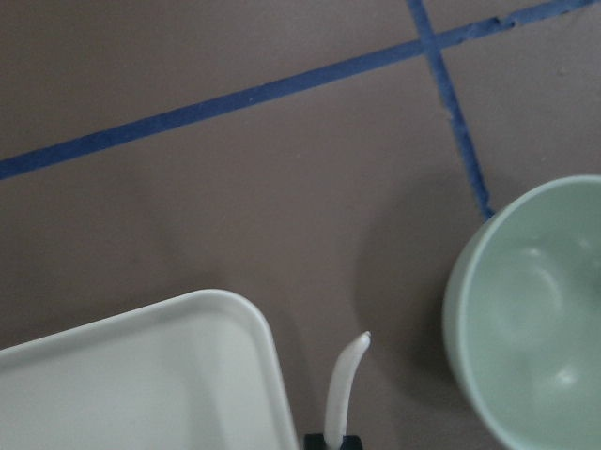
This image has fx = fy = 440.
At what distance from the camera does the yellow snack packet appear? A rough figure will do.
I don't see a yellow snack packet.
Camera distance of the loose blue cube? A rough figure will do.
I don't see a loose blue cube.
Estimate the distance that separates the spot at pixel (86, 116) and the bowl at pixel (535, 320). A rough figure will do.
276 millimeters
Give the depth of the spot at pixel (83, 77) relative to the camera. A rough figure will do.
236 millimeters
